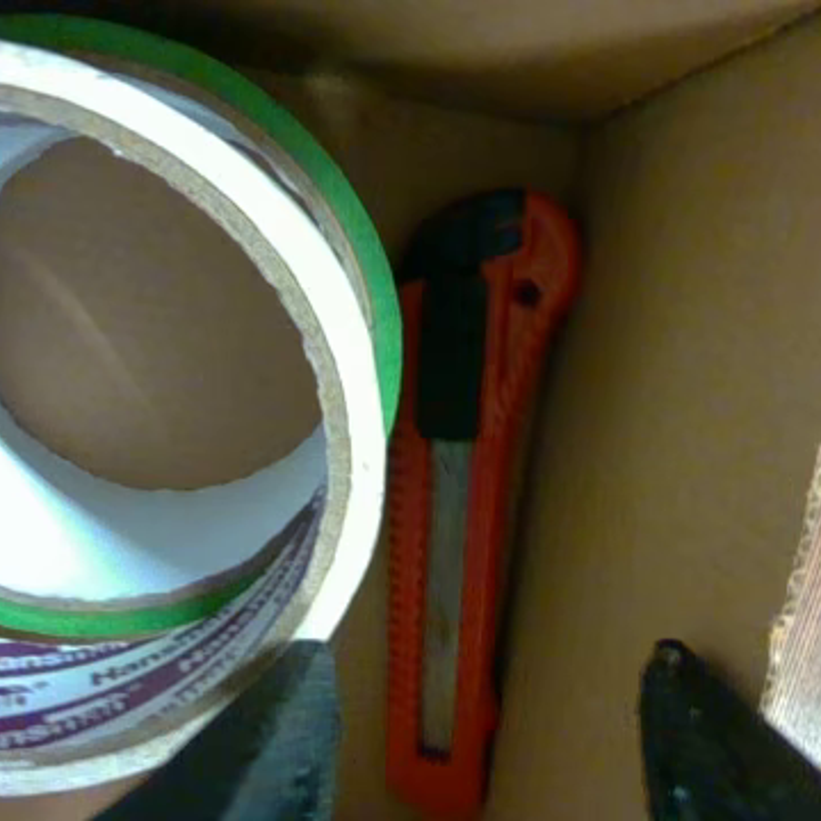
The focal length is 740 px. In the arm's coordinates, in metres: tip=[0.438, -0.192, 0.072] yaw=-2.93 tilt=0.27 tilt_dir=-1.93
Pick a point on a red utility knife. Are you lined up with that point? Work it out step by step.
Red utility knife: pixel (491, 263)
Where the gripper would land: (446, 502)
Gap right in the picture ≈ 0.009 m
Gap up in the picture ≈ 0.050 m
Picture right, in the arm's axes = (cos(yaw), sin(yaw)) = (cos(-2.93), sin(-2.93)) = (-0.978, -0.210)
Picture up, in the arm's axes = (-sin(yaw), cos(yaw)) = (0.210, -0.978)
Move = gap right × picture right + gap up × picture up = 0.009 × (-0.978, -0.210) + 0.050 × (0.210, -0.978) = (0.002, -0.051) m
Goal = tip + move = (0.438, -0.192) + (0.002, -0.051) = (0.440, -0.243) m
Length of the move = √(0.002² + (-0.051)²) = 0.051 m
Lined up (within 0.02 m)? 0.051 ≥ 0.02, so no
